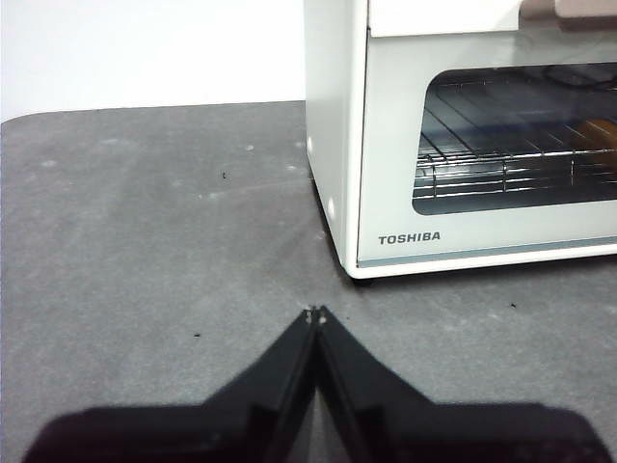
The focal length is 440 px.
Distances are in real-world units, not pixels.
How far is it from point 95,394 over to point 252,390?
=> 203 mm
Point 572,349 from point 77,62, distance?
=> 681 mm
Depth reading at point 373,354?
=> 264 mm
What depth does the camera see point 4,38 at?
=> 590 mm
Along the viewing direction, how far away is point 77,62?
=> 621 mm
